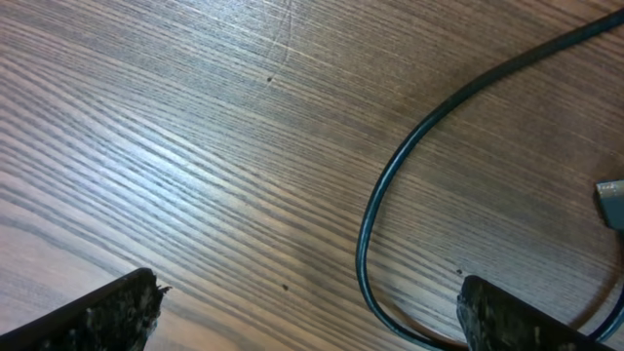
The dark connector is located 16 cm from the end effector's fingertips.
